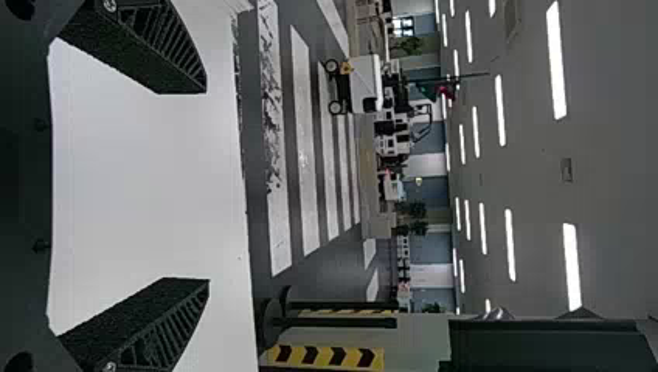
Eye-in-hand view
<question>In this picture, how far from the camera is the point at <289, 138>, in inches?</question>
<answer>~118.4 inches</answer>
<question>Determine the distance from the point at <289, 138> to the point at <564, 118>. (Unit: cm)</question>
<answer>~295.2 centimeters</answer>
